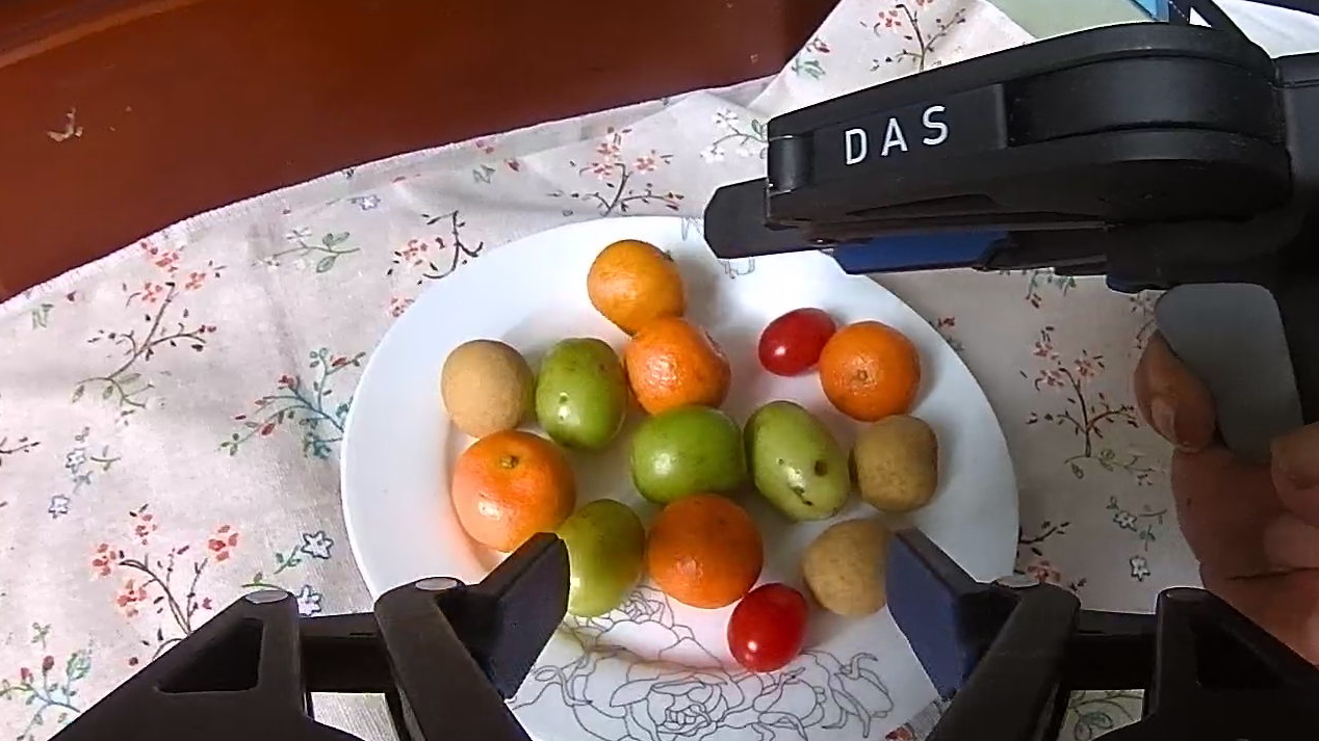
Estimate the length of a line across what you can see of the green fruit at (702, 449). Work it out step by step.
Actual size: about 3.1 cm
Edge pixels: (630, 462), (742, 443)
Apparent size = sqrt((742 - 630)^2 + (462 - 443)^2) = 114 px
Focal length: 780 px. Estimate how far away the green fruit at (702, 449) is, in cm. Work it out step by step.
Distance from the camera = focal length * actual size / apparent size = 780 * 3.1 / 114 = 21.2 cm
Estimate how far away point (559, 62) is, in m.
0.32
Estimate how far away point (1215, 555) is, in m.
0.12
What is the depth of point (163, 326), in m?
0.23
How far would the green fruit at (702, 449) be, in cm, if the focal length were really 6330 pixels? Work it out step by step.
Distance from the camera = focal length * actual size / apparent size = 6330 * 3.1 / 114 = 172.1 cm
